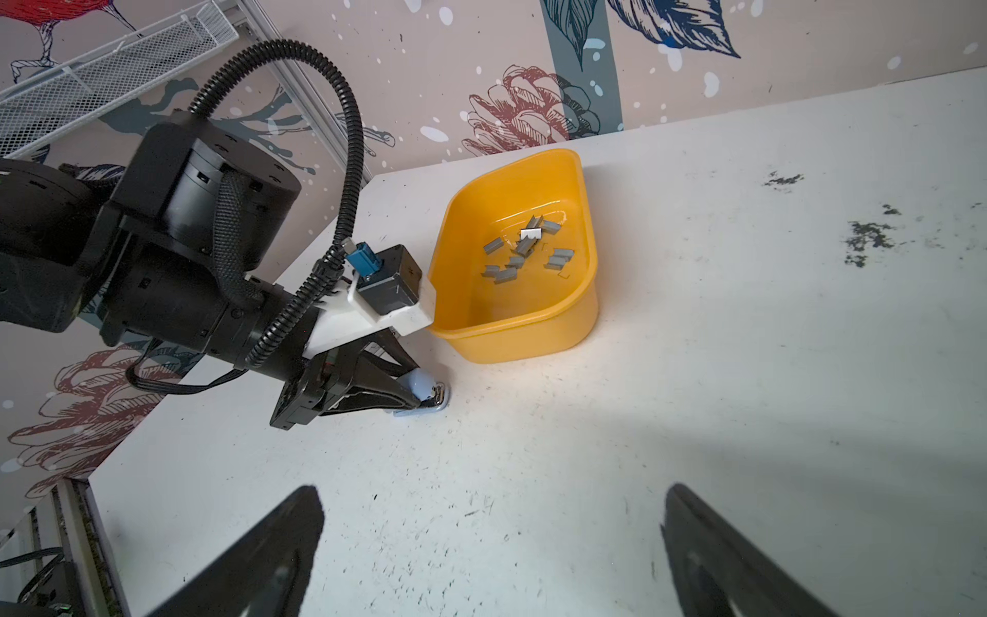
How far are the pincers' tips from the yellow tray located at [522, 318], in centimetres? A rough figure will do. Answer: The fingertips are 17 cm from the yellow tray.
